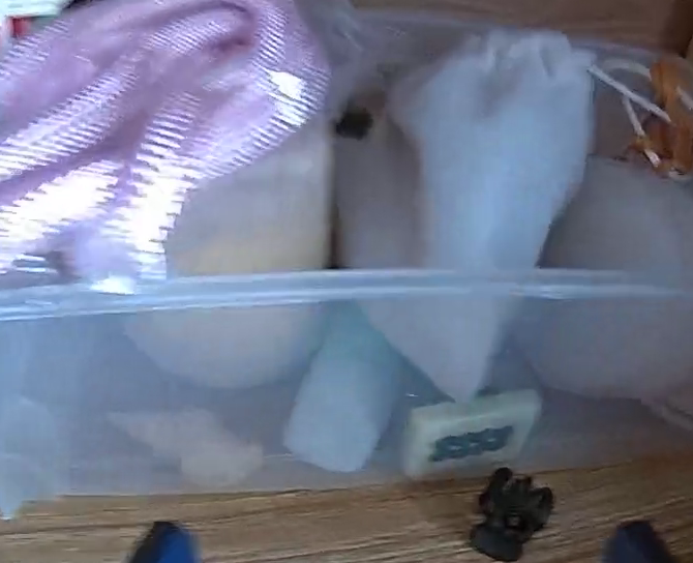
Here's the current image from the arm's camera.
what's the gap in depth from the spot at pixel (265, 350) to the spot at pixel (288, 546)
3.4 cm.
Say the depth of the spot at pixel (196, 395).
12.0 cm.
For this image, determine the depth of the spot at pixel (352, 253).
17.8 cm.
Okay, how far behind the spot at pixel (480, 207) does the spot at pixel (444, 33) sit?
8.7 cm.
